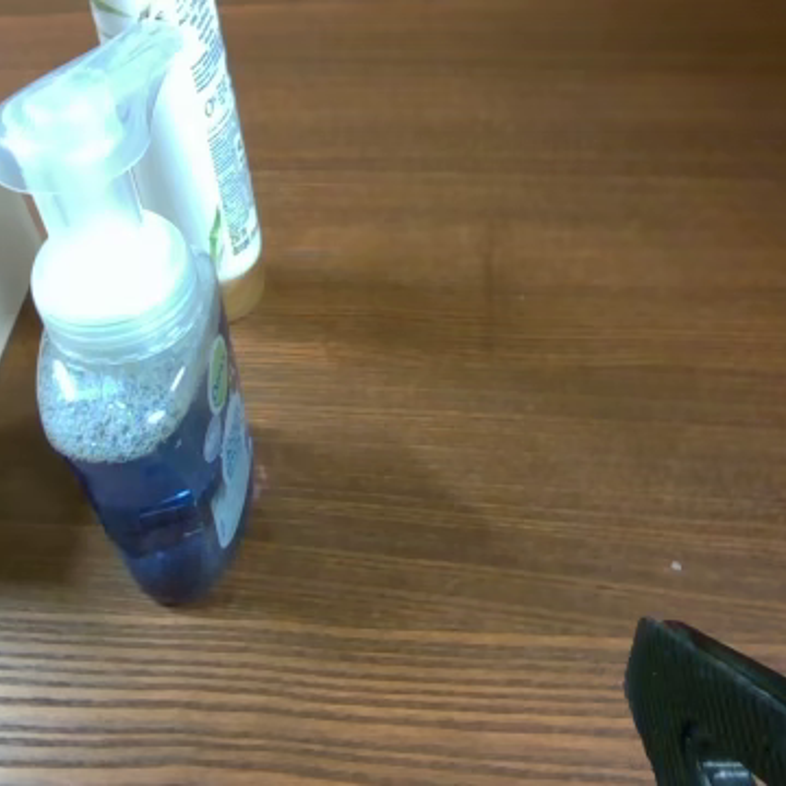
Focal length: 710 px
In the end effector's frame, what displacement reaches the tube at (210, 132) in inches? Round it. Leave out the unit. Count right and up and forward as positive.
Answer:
(-1, 2, 8)
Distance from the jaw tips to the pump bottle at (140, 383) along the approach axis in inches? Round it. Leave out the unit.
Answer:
3
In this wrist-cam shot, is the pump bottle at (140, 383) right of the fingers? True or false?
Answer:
false
